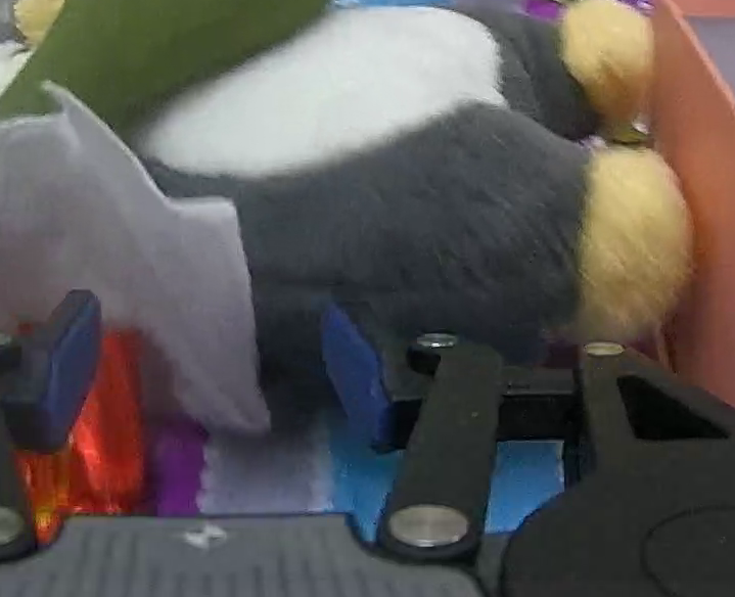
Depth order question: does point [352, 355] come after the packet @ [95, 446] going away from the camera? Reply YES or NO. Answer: NO.
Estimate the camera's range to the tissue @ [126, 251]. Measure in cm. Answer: 20.9 cm.
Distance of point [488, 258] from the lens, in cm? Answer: 18.8 cm.
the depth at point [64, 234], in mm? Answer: 214 mm.
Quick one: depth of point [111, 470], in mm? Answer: 222 mm.
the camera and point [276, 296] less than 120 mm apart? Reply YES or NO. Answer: NO.
